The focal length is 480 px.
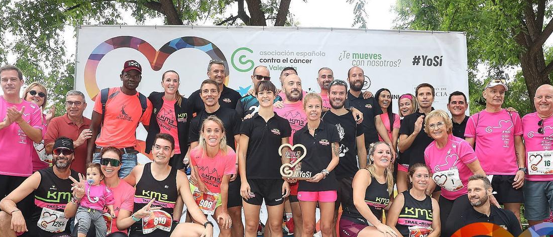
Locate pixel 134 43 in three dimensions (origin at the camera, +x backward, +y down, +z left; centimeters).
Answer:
(-663, -102, 194)

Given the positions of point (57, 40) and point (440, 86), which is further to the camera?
point (57, 40)

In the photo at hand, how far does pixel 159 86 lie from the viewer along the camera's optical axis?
6618mm

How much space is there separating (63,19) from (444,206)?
7.32m

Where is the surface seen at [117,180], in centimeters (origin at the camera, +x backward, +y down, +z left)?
(-449, 57, 147)

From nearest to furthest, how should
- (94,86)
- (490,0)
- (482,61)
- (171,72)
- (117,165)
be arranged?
(117,165) → (171,72) → (94,86) → (490,0) → (482,61)

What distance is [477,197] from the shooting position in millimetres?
4125

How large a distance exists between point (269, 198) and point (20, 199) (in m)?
2.24

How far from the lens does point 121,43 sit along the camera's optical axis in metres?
6.62

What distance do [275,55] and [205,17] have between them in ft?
17.9

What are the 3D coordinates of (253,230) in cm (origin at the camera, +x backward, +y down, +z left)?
(-456, 105, 21)

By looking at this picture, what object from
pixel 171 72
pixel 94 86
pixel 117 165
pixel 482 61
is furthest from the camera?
pixel 482 61

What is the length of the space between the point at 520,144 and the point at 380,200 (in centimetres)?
165

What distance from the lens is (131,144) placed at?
523cm

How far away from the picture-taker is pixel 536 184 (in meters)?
4.87

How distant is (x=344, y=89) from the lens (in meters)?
4.97

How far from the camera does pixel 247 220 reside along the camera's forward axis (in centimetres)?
456

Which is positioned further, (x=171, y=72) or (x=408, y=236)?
(x=171, y=72)

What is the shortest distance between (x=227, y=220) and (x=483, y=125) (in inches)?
110

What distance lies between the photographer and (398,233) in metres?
4.45

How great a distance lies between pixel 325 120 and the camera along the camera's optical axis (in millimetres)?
5007

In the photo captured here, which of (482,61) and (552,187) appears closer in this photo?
(552,187)

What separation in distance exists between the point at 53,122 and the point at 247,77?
2.49m
